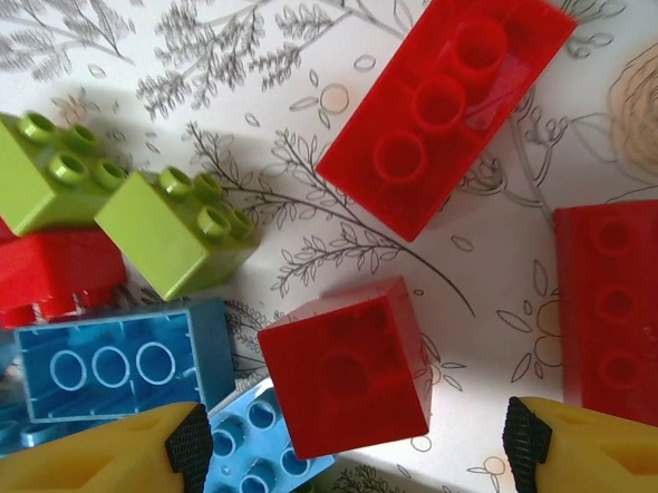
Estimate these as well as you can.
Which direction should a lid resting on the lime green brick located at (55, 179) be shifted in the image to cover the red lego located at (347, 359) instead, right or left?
right
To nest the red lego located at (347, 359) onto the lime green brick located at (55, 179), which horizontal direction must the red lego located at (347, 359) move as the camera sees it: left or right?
left
